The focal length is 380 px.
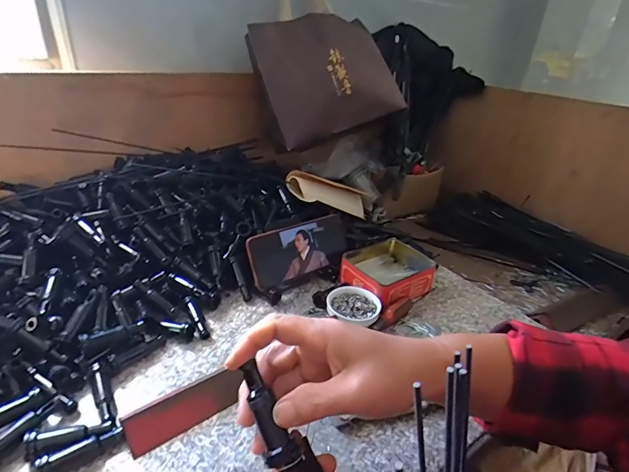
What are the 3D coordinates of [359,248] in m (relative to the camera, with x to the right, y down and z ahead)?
(0.075, 0.021, 0.623)

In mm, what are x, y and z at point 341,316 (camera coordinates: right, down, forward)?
(36, 107, 501)

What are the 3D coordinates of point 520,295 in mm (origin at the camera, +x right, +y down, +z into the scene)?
(361, 105, 666)

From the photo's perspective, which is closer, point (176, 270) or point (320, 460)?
point (320, 460)

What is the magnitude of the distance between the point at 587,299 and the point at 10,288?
0.866m

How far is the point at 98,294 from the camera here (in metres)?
0.455

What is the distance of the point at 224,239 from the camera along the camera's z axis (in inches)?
23.14

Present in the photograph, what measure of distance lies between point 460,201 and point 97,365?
0.737 meters

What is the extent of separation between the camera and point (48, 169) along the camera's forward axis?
58.6cm

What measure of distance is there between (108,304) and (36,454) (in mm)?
169

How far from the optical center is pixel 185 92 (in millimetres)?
674

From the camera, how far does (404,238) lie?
761mm

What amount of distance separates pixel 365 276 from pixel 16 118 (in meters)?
0.543

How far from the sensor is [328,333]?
251mm

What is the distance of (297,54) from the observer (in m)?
0.669

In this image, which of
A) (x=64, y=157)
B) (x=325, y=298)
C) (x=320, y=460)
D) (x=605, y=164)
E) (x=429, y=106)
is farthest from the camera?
(x=429, y=106)

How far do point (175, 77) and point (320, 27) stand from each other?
273 millimetres

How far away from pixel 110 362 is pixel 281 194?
38.8cm

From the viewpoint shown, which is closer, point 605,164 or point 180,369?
point 180,369

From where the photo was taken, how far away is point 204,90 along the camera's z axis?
680 millimetres

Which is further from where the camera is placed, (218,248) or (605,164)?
(605,164)

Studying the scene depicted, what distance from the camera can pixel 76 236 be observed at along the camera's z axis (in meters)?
0.501

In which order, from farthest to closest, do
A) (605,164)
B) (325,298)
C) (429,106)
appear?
(429,106), (605,164), (325,298)
